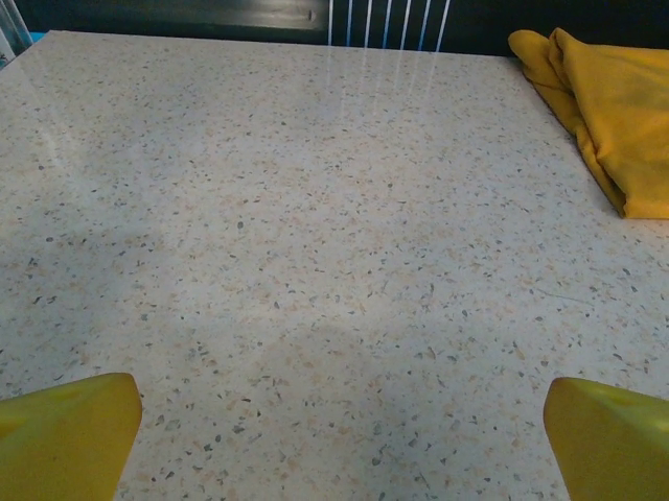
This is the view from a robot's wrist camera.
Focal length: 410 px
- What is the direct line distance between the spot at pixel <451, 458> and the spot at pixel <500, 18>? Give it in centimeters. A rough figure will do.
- Just about 41 centimeters.
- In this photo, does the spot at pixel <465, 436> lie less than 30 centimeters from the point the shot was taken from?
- yes
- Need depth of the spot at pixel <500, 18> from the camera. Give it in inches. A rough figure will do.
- Somewhere near 15 inches.
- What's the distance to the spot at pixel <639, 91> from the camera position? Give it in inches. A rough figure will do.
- Maybe 12 inches.
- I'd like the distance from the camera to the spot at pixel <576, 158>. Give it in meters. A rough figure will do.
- 0.28 meters, roughly.
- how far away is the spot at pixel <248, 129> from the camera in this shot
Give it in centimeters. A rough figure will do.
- That's 29 centimeters.
